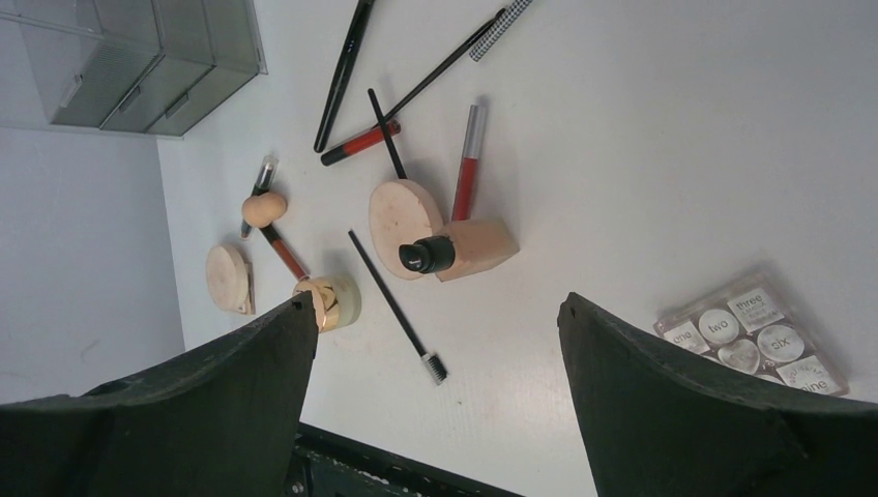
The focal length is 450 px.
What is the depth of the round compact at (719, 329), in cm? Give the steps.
Real size ≈ 2.0 cm
Edge pixels: (719, 310), (719, 344)
Apparent size = 344 - 310 = 34 px
Distance from the camera = focal length · real size / apparent size = 450 · 2.0 / 34 = 26.5 cm
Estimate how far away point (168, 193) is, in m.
0.734
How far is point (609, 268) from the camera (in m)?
0.297
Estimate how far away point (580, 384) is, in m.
0.126
